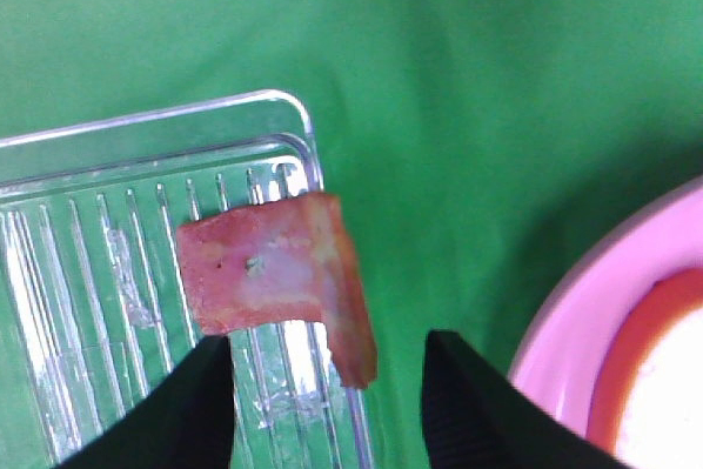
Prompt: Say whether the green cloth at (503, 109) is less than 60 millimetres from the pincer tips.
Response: Nope

